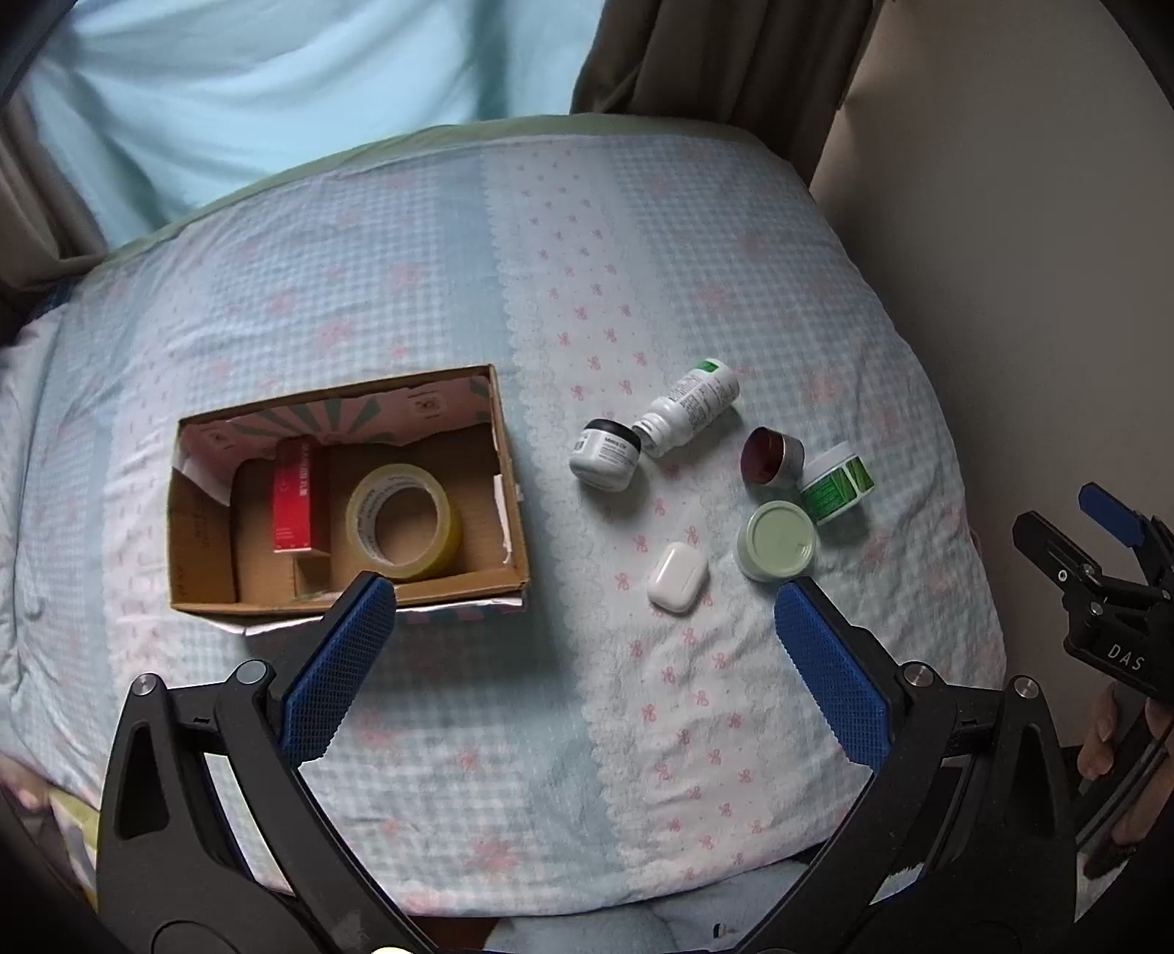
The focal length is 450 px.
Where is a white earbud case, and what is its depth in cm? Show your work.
Pixel: (677, 577)
Opposite edges: (662, 609), (694, 547)
Size in pixels = sqrt((694 - 662)^2 + (609 - 547)^2) = 70 px
True size: about 6.1 cm
Depth = focal length * true size / size in pixels = 450 * 6.1 / 70 = 39.2 cm
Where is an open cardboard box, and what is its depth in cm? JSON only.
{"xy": [514, 507], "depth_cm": 29.6}
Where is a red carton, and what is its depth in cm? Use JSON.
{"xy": [298, 489], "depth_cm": 33.9}
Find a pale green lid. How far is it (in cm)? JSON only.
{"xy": [776, 540], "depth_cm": 36.5}
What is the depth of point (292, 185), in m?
0.516
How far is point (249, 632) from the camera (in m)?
0.249
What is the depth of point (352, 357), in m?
0.427
